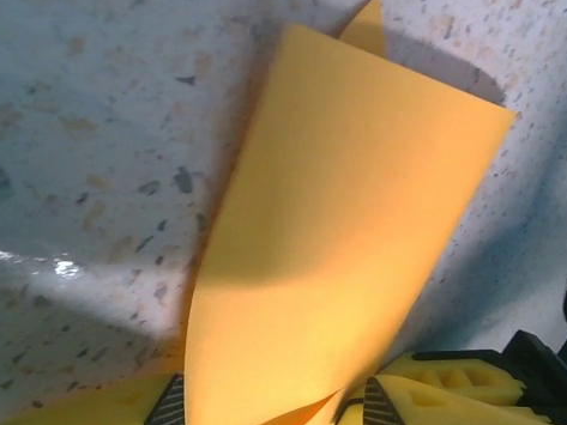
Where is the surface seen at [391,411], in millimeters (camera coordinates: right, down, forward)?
(17, 32, 74)

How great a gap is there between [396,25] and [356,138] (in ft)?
0.075

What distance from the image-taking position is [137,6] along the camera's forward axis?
2.27 inches

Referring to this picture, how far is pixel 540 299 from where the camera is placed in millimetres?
319

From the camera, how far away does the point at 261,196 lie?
0.281 feet

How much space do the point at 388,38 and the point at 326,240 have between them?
4.2cm

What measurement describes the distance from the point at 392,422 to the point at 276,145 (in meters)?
0.049

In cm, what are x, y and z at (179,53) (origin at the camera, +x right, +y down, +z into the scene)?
(-1.4, -2.2, 6.4)

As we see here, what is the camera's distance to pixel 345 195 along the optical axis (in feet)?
0.324

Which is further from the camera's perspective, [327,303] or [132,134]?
[327,303]

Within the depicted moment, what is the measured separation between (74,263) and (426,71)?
0.083 metres

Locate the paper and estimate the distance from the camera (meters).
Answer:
[339, 213], 0.101 meters

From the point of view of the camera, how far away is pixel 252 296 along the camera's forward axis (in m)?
0.096

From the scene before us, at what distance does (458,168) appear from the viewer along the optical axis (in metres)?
0.126

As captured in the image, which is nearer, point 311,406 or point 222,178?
point 222,178

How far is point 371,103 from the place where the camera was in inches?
3.57

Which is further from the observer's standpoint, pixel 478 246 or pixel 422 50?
pixel 478 246

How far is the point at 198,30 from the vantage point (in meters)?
0.065
